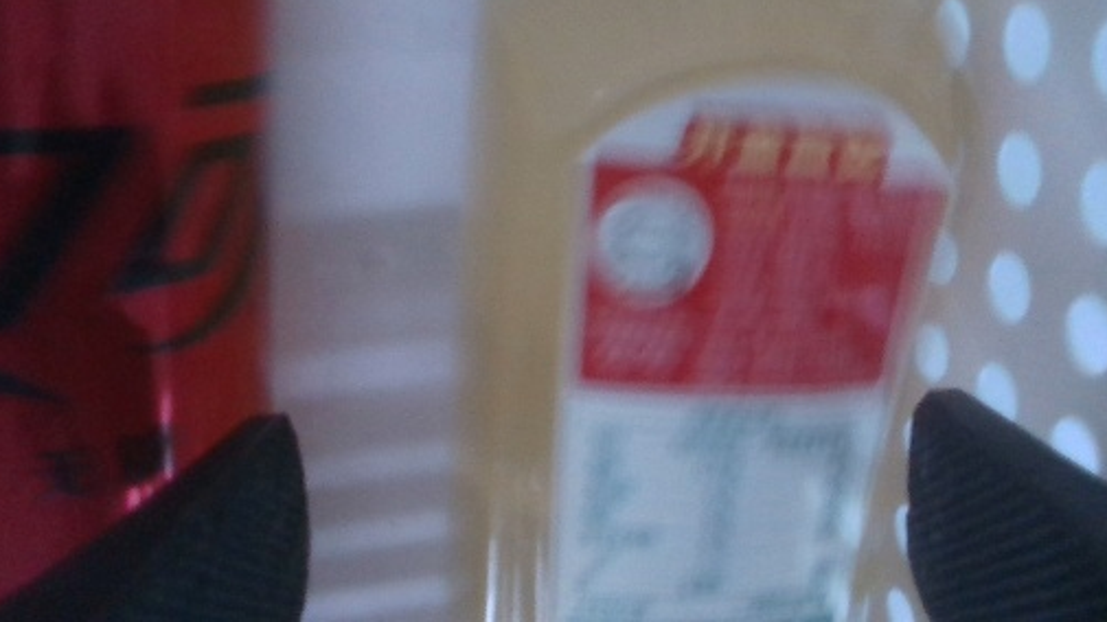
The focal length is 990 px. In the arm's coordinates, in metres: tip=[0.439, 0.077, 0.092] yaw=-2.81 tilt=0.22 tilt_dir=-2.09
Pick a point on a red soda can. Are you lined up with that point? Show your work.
Red soda can: at (58, 206)
Going straight down, the gripper lands at: (566, 377)
Offset right in the image ~ -0.077 m
Offset up in the image ~ 0.028 m
Image right, in the arm's axes = (cos(yaw), sin(yaw)) = (cos(-2.81), sin(-2.81)) = (-0.946, -0.326)
Image up, in the arm's axes = (-sin(yaw), cos(yaw)) = (0.326, -0.946)
Move = offset right * image right + offset up * image up = -0.077 * (-0.946, -0.326) + 0.028 * (0.326, -0.946) = (0.082, -0.001) m
New position = tip + move = (0.439, 0.077) + (0.082, -0.001) = (0.521, 0.076) m
Length of the move = sqrt(0.082**2 + (-0.001)**2) = 0.082 m
Lined up (within 0.02 m)? 0.082 >= 0.02, so no
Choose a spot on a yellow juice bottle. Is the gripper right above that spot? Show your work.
Yellow juice bottle: at (713, 228)
Going straight down, the gripper lands at: (566, 377)
Offset right in the image ~ 0.023 m
Offset up in the image ~ 0.023 m
Image right, in the arm's axes = (cos(yaw), sin(yaw)) = (cos(-2.81), sin(-2.81)) = (-0.946, -0.326)
Image up, in the arm's axes = (-sin(yaw), cos(yaw)) = (0.326, -0.946)
Move = offset right * image right + offset up * image up = 0.023 * (-0.946, -0.326) + 0.023 * (0.326, -0.946) = (-0.014, -0.029) m
New position = tip + move = (0.439, 0.077) + (-0.014, -0.029) = (0.425, 0.048) m
Length of the move = sqrt((-0.014)**2 + (-0.029)**2) = 0.032 m
Lined up (within 0.02 m)? 0.032 >= 0.02, so no
